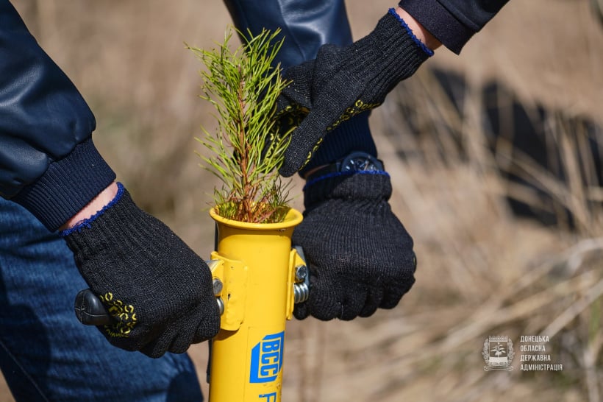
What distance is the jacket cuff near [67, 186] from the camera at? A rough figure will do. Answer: Approx. 104 centimeters.
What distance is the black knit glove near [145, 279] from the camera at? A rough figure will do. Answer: Approx. 107 centimeters.
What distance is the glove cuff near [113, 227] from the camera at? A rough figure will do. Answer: Approx. 106 centimeters.
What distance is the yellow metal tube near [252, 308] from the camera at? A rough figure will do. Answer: Approx. 110 centimeters.
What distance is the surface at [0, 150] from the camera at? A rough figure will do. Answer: Approx. 101 centimeters.
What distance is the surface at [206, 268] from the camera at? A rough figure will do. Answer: Approx. 109 centimeters.
